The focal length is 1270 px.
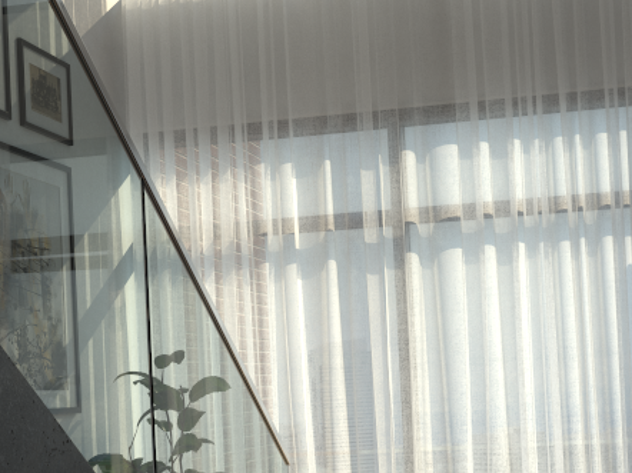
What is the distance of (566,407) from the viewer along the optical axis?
518cm

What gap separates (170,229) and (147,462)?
58 cm

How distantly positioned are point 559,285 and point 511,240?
285mm

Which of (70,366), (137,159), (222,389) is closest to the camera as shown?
(70,366)

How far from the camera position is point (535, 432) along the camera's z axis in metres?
5.12

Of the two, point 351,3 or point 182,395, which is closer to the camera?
point 182,395

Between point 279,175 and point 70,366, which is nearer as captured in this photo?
point 70,366

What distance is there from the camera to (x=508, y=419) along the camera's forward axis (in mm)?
5140

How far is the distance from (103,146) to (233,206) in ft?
9.16

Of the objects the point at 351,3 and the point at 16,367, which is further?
the point at 351,3

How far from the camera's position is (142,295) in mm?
2910

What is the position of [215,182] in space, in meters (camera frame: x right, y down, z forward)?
(-0.43, -0.23, 5.60)

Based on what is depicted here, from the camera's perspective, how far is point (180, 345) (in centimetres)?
311

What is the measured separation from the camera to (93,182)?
272cm

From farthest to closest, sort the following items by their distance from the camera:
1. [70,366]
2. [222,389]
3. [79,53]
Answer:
1. [222,389]
2. [79,53]
3. [70,366]

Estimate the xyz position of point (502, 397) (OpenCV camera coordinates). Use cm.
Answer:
(79, 68, 527)

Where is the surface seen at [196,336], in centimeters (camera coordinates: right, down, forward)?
(-30, 25, 322)

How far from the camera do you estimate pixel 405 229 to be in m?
5.47

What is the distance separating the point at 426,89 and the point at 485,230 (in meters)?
0.66

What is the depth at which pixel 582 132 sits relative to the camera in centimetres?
520

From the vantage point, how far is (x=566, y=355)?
5225 millimetres

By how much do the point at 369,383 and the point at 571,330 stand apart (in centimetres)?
89

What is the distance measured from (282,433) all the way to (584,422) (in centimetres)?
127
